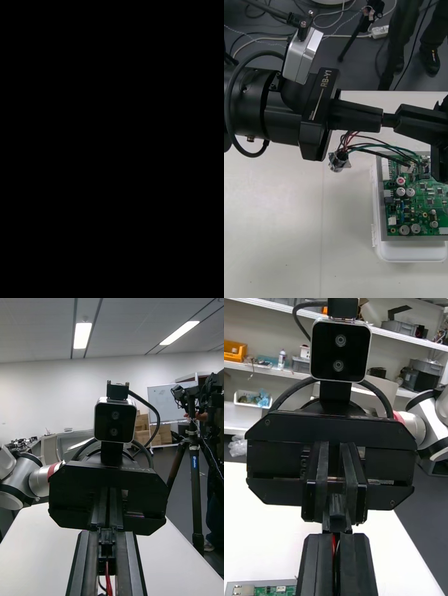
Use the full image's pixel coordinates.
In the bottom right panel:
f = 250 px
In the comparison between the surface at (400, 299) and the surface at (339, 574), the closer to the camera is the surface at (339, 574).
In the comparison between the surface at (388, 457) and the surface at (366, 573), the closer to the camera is the surface at (366, 573).
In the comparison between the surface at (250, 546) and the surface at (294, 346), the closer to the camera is the surface at (250, 546).
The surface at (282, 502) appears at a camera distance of 8 in.
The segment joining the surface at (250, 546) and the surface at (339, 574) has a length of 23 in.
